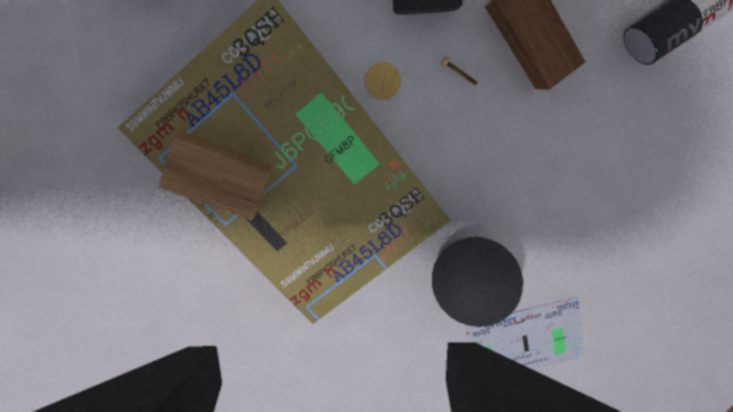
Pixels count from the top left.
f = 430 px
Which is closest to the camera between the spot at pixel 570,242 and the book located at 315,153? -> book located at 315,153
Please tell me the depth of the spot at pixel 83,188 as seen from the camera. Report lengths in mm. Number only. -> 268
Report the point-to-point distance between the coin located at 383,80 and the card located at 536,334. Report lengths in mm. Number only. -> 219
How far does the ball located at 477,282 lie from the point of view of this shot, in mm? Number only. -> 246
